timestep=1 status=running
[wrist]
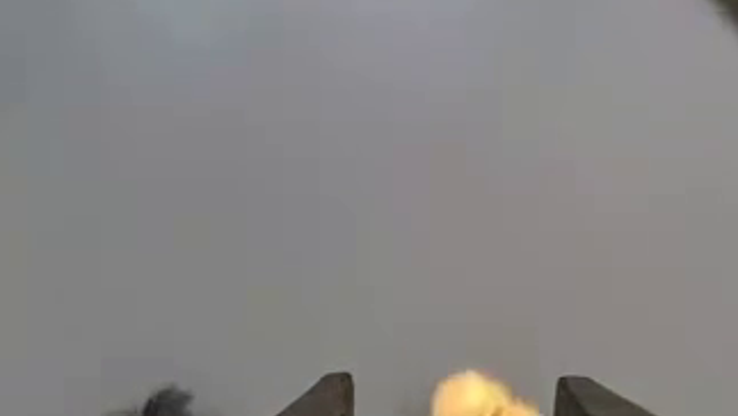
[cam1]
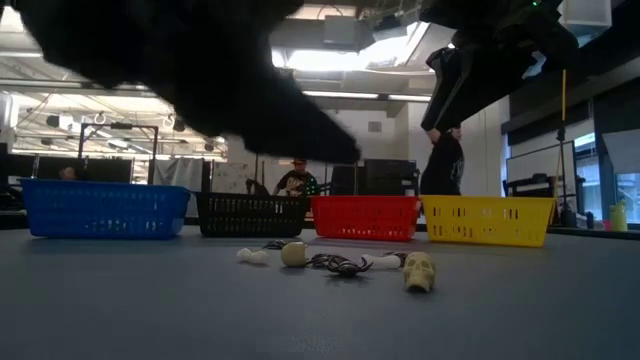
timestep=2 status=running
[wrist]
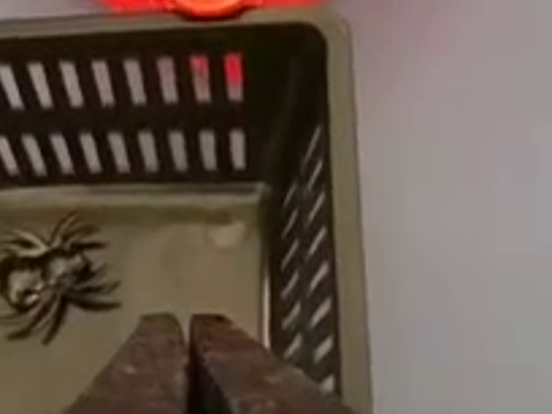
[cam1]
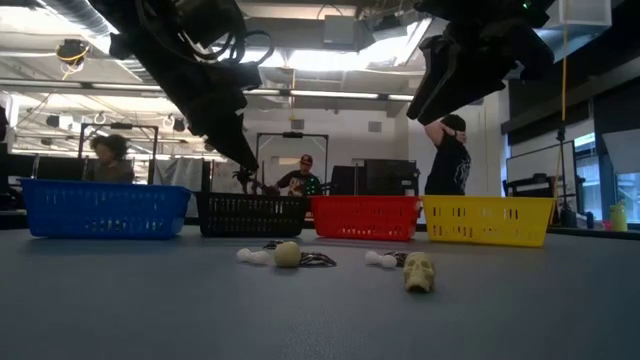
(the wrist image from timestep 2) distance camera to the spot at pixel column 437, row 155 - 22.2 cm
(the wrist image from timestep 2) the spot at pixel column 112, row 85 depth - 18.4 cm
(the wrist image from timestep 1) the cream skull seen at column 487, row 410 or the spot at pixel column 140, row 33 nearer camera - the cream skull seen at column 487, row 410
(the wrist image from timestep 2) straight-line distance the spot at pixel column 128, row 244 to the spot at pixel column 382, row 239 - 5.9 cm
